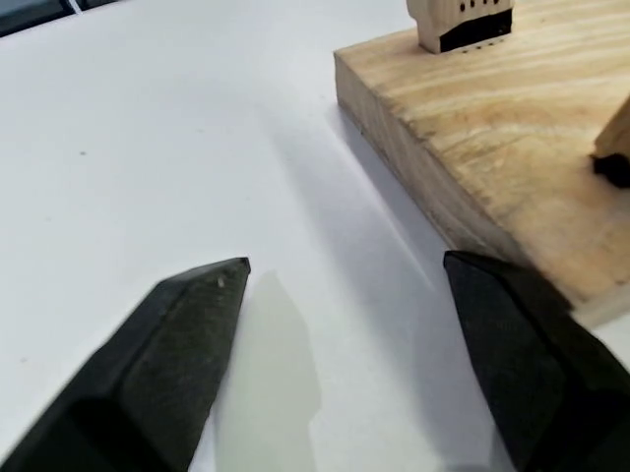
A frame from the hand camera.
which farther the spot at (x=572, y=299) vs the spot at (x=304, y=277) = the spot at (x=304, y=277)
which farther the spot at (x=271, y=174) vs the spot at (x=574, y=147) = the spot at (x=271, y=174)
which farther the spot at (x=375, y=330) vs the spot at (x=563, y=251) = the spot at (x=375, y=330)
